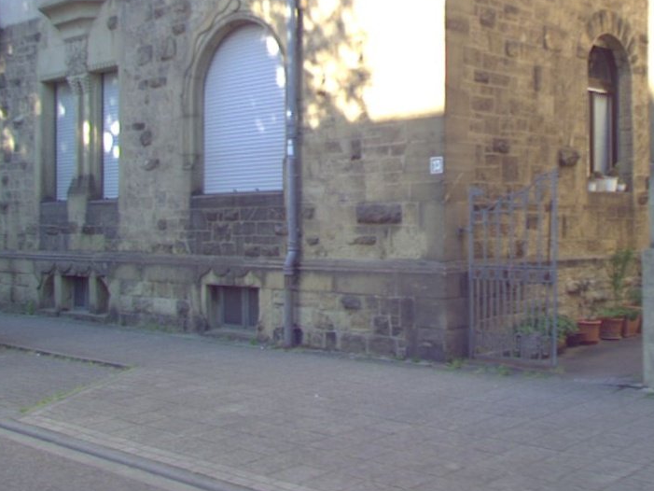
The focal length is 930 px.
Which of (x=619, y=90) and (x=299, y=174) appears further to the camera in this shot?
(x=619, y=90)

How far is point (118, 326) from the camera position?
523 inches

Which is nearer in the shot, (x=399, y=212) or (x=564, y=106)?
(x=399, y=212)

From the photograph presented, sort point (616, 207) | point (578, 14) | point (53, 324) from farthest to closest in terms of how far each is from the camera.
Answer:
point (53, 324), point (616, 207), point (578, 14)

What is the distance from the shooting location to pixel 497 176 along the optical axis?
9961mm

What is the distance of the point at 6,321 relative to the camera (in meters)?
15.1

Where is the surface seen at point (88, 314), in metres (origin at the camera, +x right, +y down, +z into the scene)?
(-3.51, 0.99, 14.07)

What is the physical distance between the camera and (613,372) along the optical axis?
8.63 meters

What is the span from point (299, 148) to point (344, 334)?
2172 millimetres

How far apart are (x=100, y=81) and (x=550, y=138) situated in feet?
23.2

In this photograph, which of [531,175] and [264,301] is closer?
[531,175]

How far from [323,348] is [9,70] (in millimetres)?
8431

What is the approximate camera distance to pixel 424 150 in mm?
9473

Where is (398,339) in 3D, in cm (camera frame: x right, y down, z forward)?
(76, 94, 967)

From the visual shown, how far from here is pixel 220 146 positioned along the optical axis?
40.0 feet

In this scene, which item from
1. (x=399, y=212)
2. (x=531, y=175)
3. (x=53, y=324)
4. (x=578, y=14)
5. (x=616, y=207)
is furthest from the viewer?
(x=53, y=324)

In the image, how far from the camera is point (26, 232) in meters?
15.4

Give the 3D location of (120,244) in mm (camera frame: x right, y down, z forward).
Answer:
(-2919, -28, 13461)

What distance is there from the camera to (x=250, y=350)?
36.1 ft

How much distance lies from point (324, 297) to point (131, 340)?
3077 millimetres

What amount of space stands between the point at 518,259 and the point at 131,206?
5.79m

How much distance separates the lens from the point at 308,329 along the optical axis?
10615 mm

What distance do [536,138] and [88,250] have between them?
704cm
